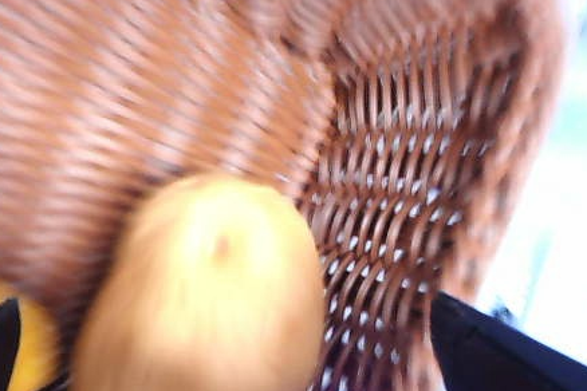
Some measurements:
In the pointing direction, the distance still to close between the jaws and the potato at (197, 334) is 4 centimetres.
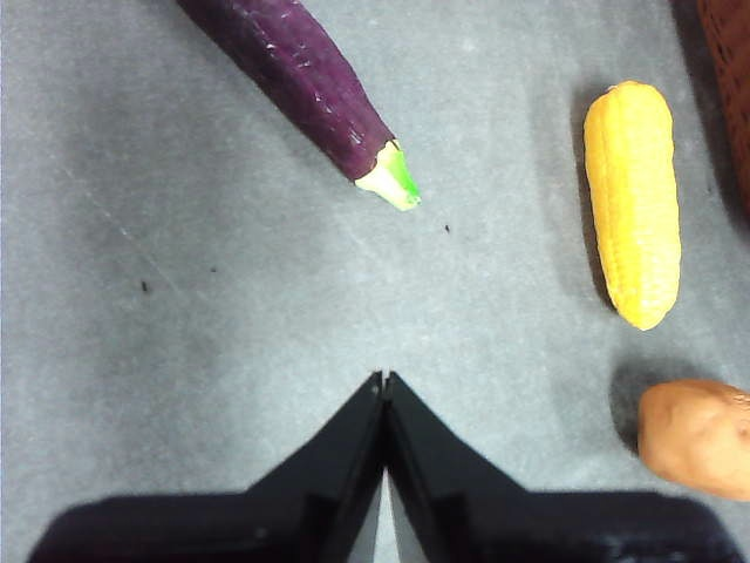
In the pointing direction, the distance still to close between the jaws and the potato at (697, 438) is 10 centimetres.
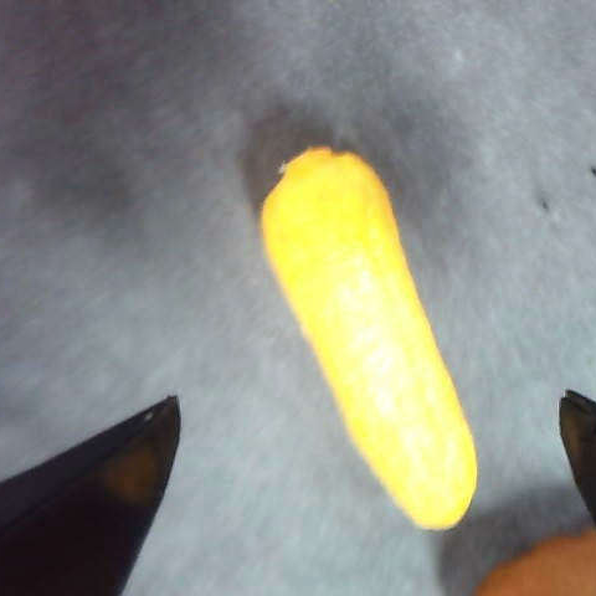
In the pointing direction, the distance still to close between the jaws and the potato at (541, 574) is 6 centimetres.
